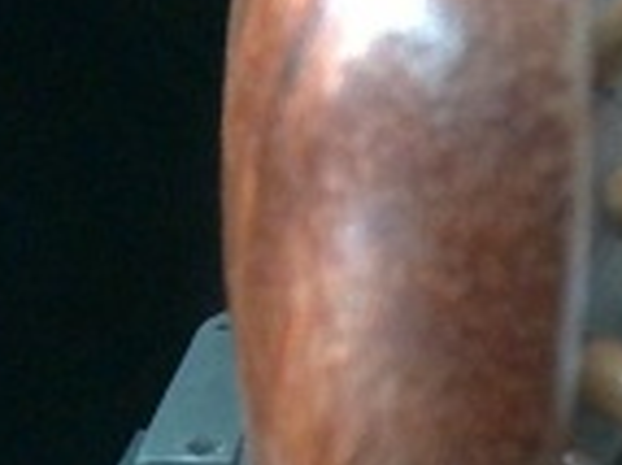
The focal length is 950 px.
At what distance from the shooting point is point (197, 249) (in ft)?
4.637

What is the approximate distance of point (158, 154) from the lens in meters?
1.376

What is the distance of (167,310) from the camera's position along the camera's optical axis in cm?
137.9

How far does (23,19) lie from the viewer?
125.7cm

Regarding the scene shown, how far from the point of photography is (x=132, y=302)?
4.411 ft

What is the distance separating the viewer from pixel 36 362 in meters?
1.265

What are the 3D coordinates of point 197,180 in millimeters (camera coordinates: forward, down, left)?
(1418, -73, 162)

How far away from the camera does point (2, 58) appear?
1241mm

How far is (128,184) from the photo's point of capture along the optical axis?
134.6 cm

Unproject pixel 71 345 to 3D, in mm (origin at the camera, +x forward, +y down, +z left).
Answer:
(1293, 155, 320)

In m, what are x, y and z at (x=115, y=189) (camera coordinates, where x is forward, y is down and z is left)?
(1.333, -0.056, 0.265)

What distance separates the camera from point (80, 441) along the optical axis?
1299 mm
